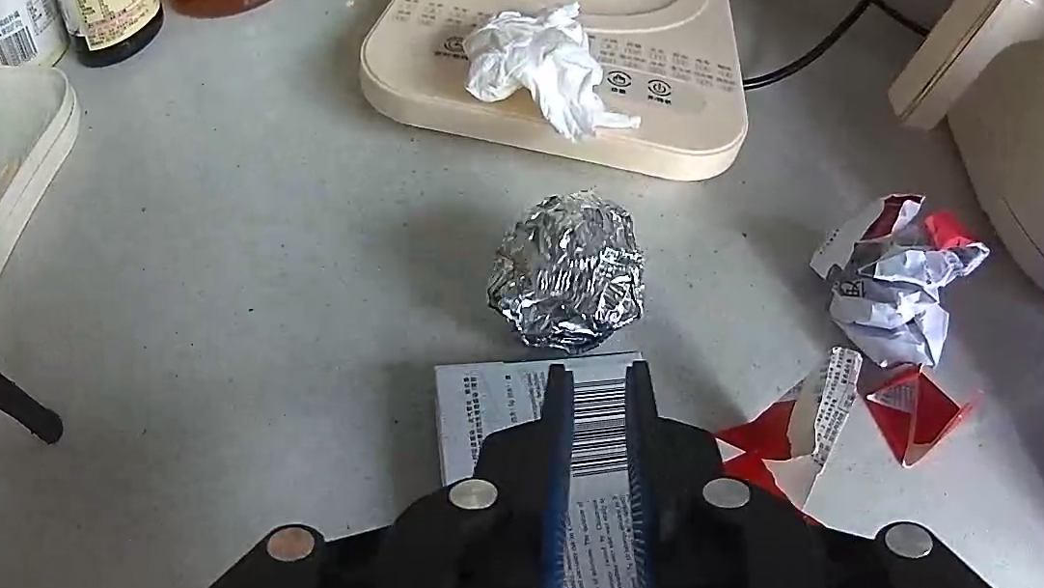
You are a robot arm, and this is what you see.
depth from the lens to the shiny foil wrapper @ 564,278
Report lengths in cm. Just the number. 16.2
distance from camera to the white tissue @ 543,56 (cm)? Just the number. 21.0
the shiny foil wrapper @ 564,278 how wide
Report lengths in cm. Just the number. 4.6
